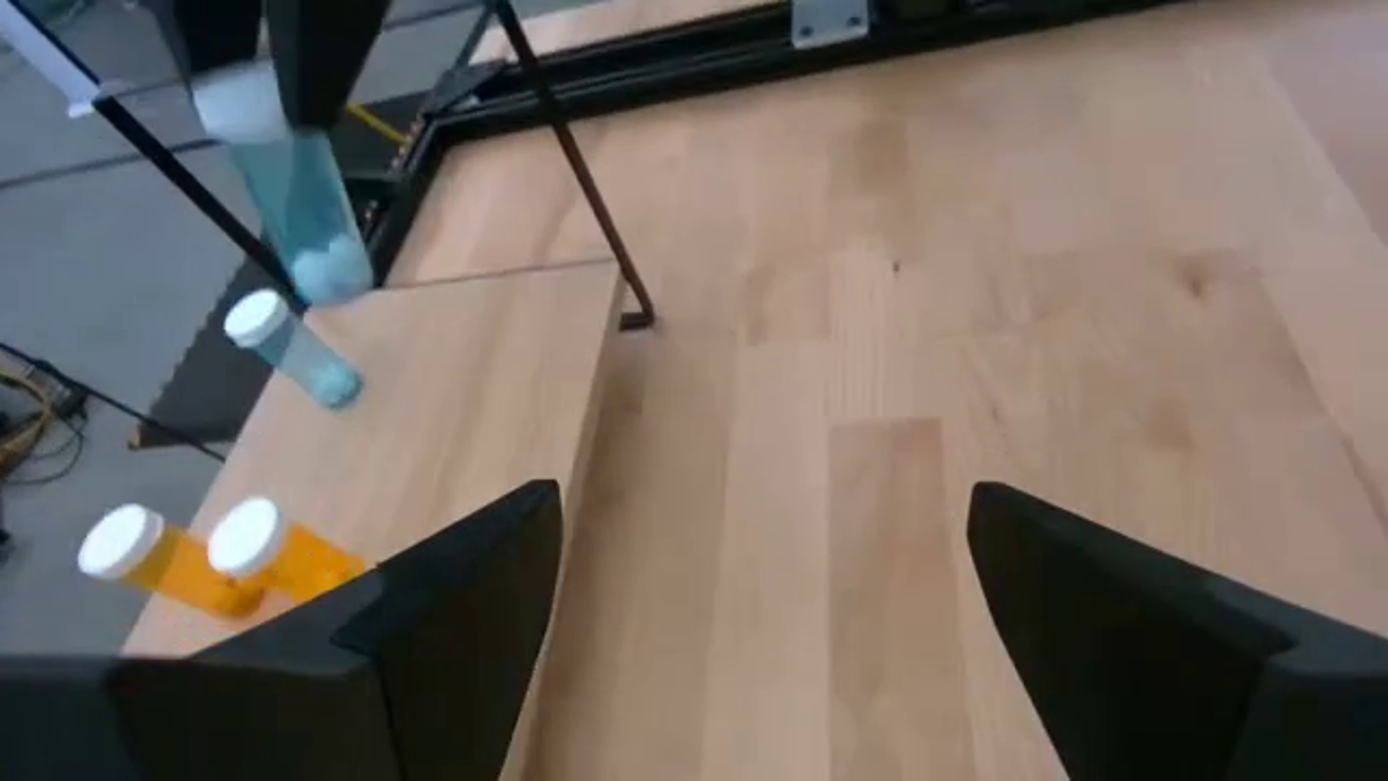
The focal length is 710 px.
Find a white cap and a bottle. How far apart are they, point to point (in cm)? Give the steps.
White cap: at (122, 539), depth ≈ 24.6 cm
Bottle: at (263, 326), depth ≈ 30.2 cm
Difference across the image ≈ 8.2 cm
Depth difference = 30.2 - 24.6 = 5.6 cm
Distance = √(difference across the image² + depth difference²) = √(8.2² + 5.6²) = 9.9 cm
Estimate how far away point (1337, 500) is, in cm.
24.4
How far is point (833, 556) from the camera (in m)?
0.28
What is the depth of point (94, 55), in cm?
345.2
